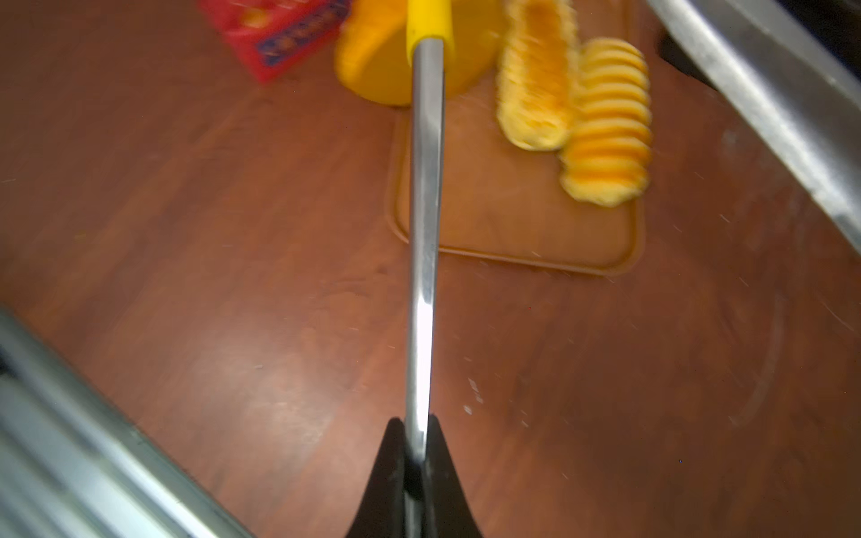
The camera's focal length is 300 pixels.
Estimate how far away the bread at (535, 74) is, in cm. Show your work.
Actual size ≈ 6.5 cm
Opposite edges: (498, 73), (576, 76)
Apparent size = √((576 − 498)² + (76 − 73)²) = 78 px
Distance = focal length × actual size / apparent size = 300 × 6.5 / 78 = 25.0 cm
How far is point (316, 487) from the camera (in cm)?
22.8
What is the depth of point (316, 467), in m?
0.23
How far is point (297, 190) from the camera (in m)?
0.28
